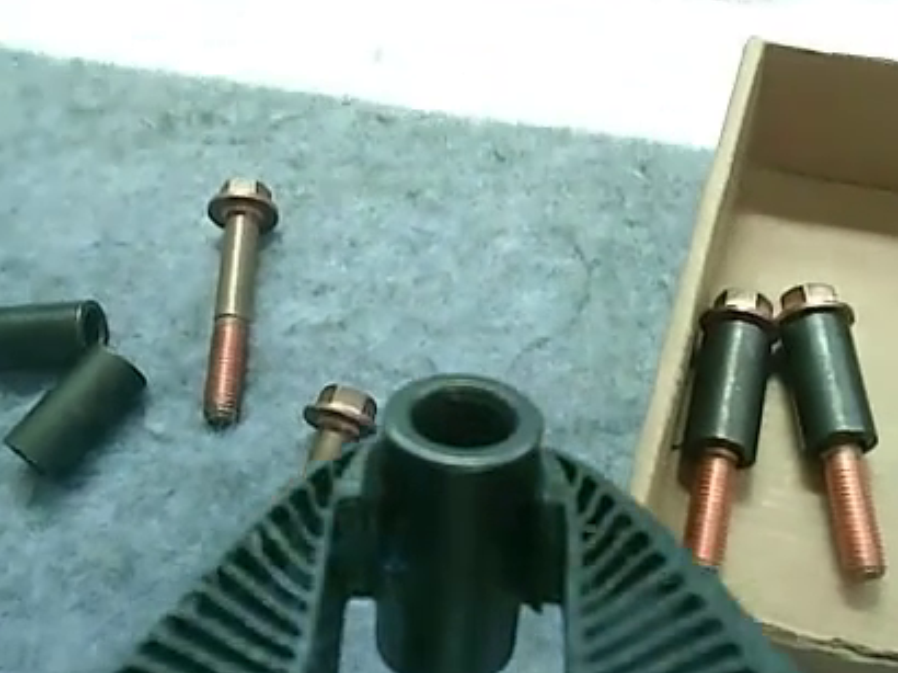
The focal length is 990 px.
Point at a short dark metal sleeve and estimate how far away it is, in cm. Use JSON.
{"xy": [36, 338], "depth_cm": 27.0}
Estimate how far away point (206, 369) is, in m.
0.278
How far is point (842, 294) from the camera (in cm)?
28.0
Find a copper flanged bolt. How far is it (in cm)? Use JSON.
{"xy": [246, 209], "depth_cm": 29.4}
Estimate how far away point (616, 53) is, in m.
0.342
